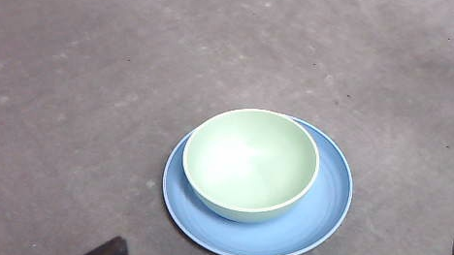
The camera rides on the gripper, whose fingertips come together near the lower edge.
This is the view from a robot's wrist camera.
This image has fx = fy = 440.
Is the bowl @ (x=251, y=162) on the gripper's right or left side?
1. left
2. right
1
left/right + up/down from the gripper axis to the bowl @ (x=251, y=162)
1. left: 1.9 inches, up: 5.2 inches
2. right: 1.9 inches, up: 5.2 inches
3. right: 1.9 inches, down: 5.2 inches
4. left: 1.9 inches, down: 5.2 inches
4
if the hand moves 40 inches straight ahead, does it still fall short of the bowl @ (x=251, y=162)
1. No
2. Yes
1
